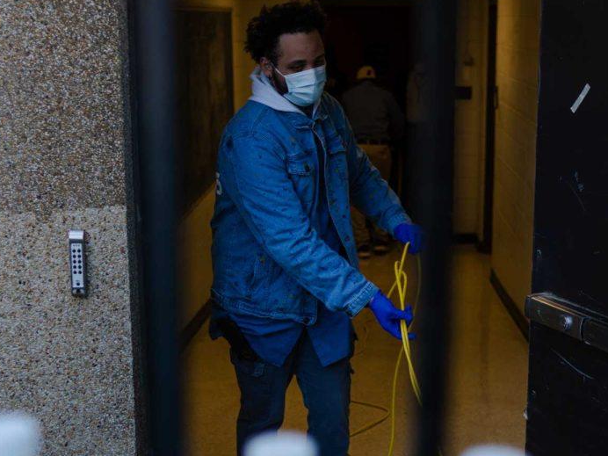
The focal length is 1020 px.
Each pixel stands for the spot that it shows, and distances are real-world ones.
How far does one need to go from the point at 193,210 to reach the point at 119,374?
12.2 feet

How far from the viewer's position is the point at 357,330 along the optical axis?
6.74 meters

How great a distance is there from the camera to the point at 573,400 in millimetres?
2755

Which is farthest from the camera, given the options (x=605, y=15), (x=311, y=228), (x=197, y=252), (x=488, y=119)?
(x=488, y=119)

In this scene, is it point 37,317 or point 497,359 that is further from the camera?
point 497,359

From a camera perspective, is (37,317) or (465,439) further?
(465,439)

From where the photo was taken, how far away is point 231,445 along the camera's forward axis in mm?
4558

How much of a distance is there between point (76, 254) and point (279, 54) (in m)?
0.98

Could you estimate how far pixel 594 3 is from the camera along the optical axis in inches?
99.2

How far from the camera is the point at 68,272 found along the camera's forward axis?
8.76ft

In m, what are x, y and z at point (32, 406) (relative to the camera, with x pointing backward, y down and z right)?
(-2.73, 0.47, -0.72)

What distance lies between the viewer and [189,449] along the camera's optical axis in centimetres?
100

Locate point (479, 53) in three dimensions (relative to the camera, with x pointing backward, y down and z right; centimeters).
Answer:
(-957, -164, 164)

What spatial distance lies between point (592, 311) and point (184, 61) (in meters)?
3.87

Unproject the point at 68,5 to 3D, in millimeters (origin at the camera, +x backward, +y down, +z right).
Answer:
(-2557, -542, -573)

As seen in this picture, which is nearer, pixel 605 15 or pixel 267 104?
pixel 605 15

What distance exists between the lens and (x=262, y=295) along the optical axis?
3223 millimetres

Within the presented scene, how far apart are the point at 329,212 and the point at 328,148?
0.20 metres

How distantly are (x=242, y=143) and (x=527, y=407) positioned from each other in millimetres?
1160

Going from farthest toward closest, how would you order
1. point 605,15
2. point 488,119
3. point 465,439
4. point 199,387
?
point 488,119 → point 199,387 → point 465,439 → point 605,15

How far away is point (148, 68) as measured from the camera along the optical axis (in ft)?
2.91

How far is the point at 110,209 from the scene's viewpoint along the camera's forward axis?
104 inches

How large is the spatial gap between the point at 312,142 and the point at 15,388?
1142 millimetres
